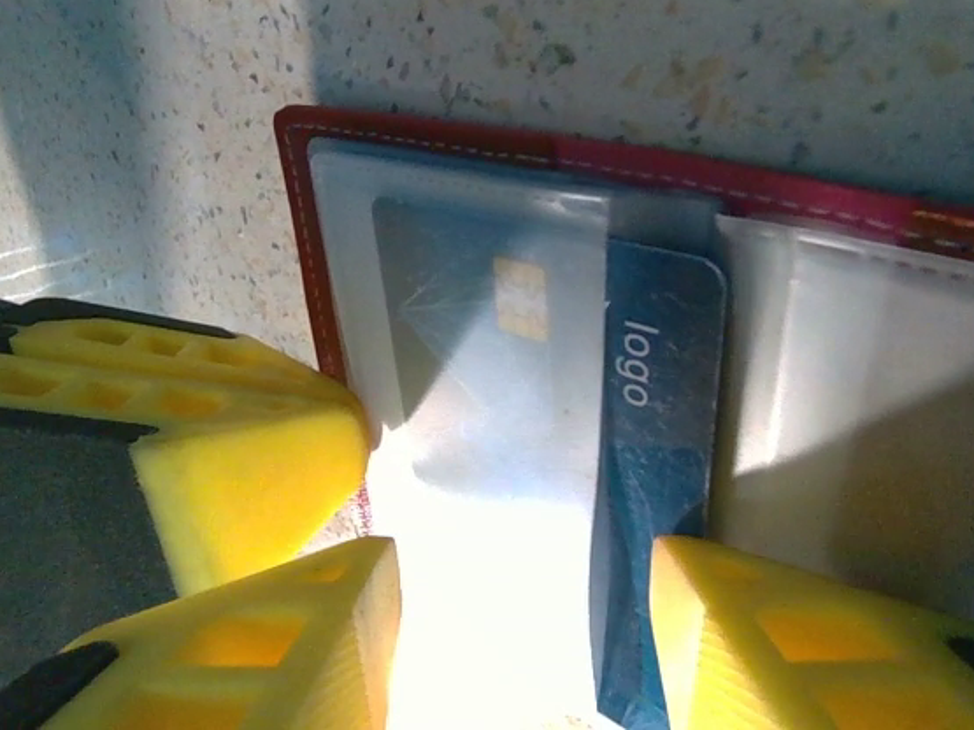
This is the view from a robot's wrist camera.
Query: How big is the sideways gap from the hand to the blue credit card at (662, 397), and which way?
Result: 1.7 centimetres to the right
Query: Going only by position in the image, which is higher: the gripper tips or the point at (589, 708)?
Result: the gripper tips
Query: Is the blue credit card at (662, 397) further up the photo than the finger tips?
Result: yes
